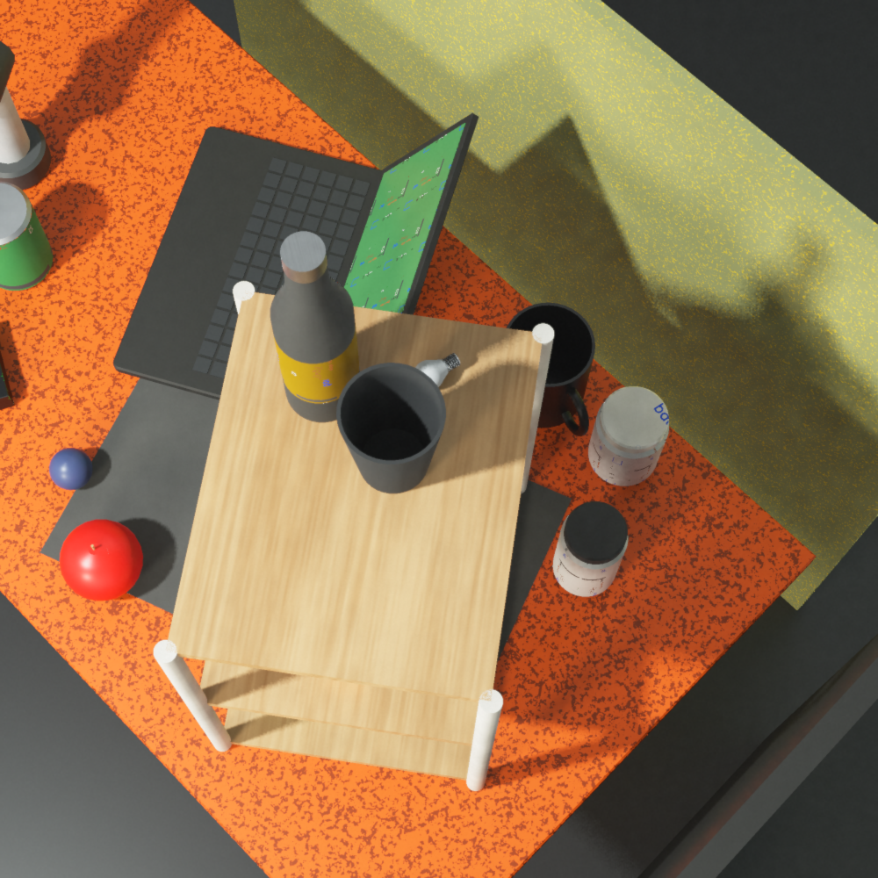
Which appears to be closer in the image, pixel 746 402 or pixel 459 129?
pixel 459 129

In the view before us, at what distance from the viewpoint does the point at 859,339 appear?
64.21 inches

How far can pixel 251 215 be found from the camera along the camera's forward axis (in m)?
1.74

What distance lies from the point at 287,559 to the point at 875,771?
4.119 feet

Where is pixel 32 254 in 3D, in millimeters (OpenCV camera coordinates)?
(-419, -191, 1669)

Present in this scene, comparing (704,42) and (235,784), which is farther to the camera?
(704,42)

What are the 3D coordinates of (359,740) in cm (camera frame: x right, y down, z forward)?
(-7.6, 28.7, 154.0)

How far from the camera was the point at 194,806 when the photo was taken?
2175mm

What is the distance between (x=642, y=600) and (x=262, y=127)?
67.1 centimetres

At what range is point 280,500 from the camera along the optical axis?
1.25m

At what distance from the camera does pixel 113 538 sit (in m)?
1.55

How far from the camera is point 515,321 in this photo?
1599 millimetres

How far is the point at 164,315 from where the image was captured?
169.6cm

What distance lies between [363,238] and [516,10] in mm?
285

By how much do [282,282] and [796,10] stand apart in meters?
1.31

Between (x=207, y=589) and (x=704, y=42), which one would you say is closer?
(x=207, y=589)

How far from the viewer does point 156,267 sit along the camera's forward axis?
67.57 inches
